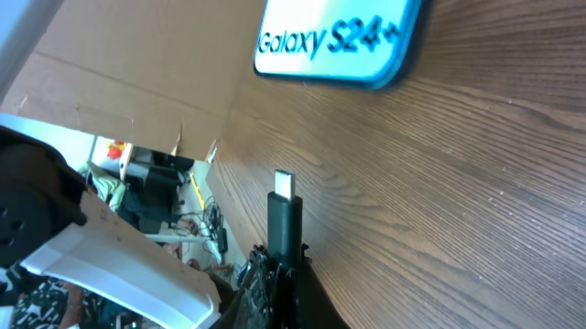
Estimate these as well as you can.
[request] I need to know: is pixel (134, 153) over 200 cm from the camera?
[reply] Yes
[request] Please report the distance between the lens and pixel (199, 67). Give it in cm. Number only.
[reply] 77.5
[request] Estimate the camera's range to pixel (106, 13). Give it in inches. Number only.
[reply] 24.7
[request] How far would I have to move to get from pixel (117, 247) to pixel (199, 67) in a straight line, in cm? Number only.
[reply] 61.4
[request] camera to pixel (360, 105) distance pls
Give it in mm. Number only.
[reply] 449
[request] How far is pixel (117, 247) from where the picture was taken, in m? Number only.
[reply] 0.262
